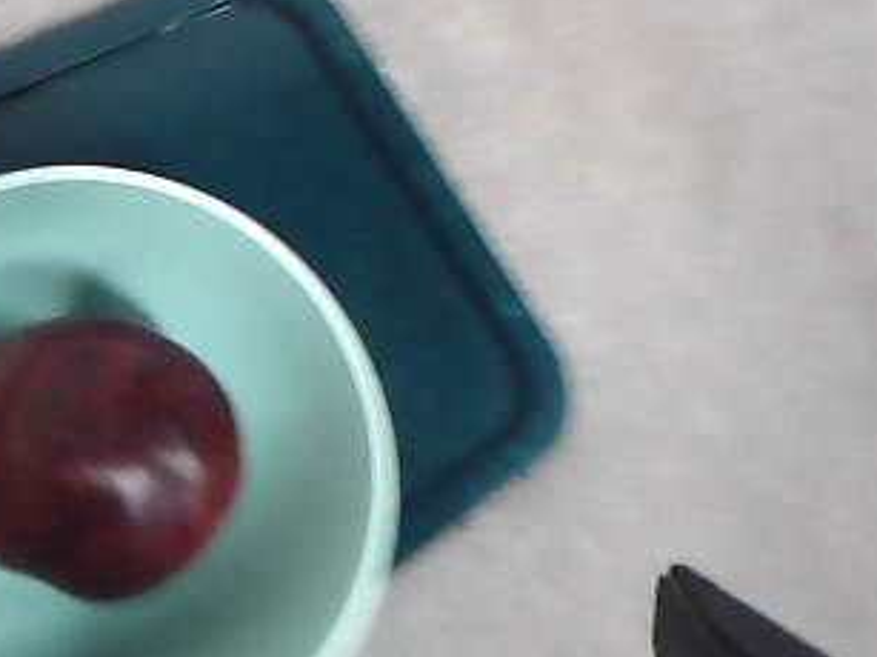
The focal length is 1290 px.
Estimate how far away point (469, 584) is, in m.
0.343
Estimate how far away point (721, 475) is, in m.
0.384
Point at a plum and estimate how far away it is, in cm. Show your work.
Location: (95, 458)
Edges: (43, 580), (148, 329)
Size in the image = √((148 − 43)² + (580 − 329)²) = 272 px
True size ≈ 5.6 cm
Distance = focal length × true size ÷ size in the image = 1290 × 5.6 ÷ 272 = 26.6 cm
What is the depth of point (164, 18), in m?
0.355
